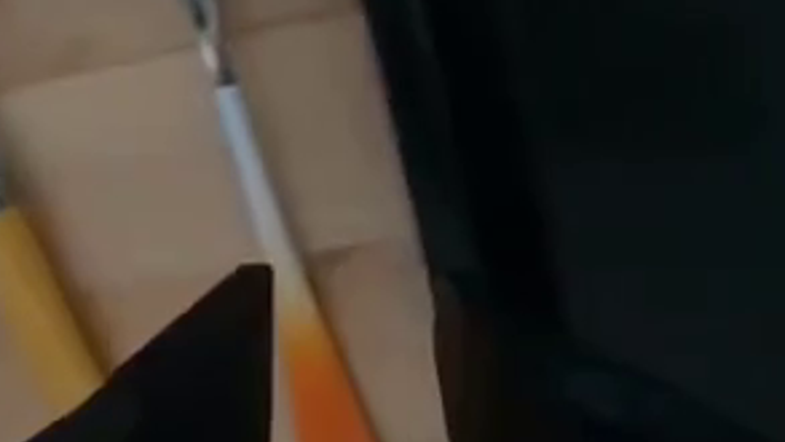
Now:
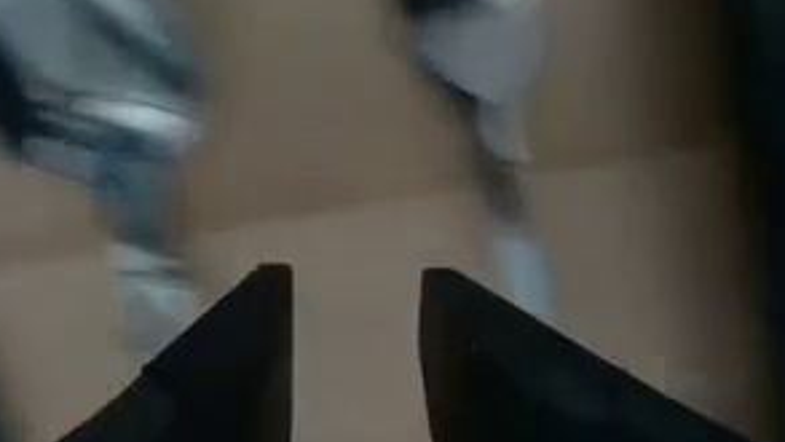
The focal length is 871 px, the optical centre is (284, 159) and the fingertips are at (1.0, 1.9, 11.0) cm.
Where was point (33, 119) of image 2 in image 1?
out of view
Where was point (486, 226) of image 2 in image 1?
[209, 82]
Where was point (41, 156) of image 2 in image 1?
out of view
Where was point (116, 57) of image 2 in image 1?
out of view
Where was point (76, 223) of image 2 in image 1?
out of view
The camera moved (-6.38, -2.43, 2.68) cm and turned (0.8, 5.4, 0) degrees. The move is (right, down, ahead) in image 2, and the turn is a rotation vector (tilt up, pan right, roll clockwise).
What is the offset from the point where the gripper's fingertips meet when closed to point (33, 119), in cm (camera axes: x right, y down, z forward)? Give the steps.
In image 1: out of view, so can't triangulate
Depth by eye ≈ 13.6 cm
Right of the camera = (x - centre x) · depth / focal length = (33 - 284) · 13.6 / 871 = -3.9 cm
Down from the camera = (y - centre y) · depth / focal length = (119 - 159) · 13.6 / 871 = -0.6 cm
Offset = (right, down, depth) - fingertips = (-3.9, -0.6, 13.6) - (1.0, 1.9, 11.0) = (-4.9, -2.5, 2.6) cm
Between the fingers? no
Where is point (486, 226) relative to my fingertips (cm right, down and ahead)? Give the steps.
In image 1: (209, 82)
Lens distortion: small
With the camera's turn undone = (209, 82) rotated by (-0.8, -5.4, 0) degrees = (126, 93)
Shift in x = 126 - 486 = -360 px
Pixels from centre = 126 - 284 = -158 px
Depth = (focal length · move right - pixels from centre · move ahead) / shift = (871 · (-6.38) - (-158) · 2.68) / (-360) = (-5556.98 - (-423.44)) / (-360) = -5133.54 / (-360) = 14.3 cm
Right of the camera = (x - centre x) · depth / focal length = (486 - 284) · 14.3 / 871 = 3.3 cm
Down from the camera = (y - centre y) · depth / focal length = (226 - 159) · 14.3 / 871 = 1.1 cm
Offset = (right, down, depth) - fingertips = (3.3, 1.1, 14.3) - (1.0, 1.9, 11.0) = (2.3, -0.8, 3.3) cm
Between the fingers? no
